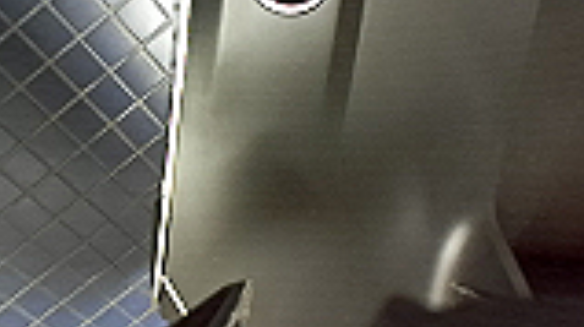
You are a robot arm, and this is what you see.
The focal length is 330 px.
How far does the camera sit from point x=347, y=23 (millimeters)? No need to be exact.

It's about 193 millimetres away.

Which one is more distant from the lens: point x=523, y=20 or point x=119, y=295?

Farther: point x=119, y=295

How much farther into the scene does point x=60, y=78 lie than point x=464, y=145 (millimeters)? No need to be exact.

Point x=60, y=78 is farther by 206 millimetres.

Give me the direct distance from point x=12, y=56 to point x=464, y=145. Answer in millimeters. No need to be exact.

Roughly 519 millimetres.

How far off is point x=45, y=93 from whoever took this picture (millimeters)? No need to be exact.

It's 428 millimetres away.

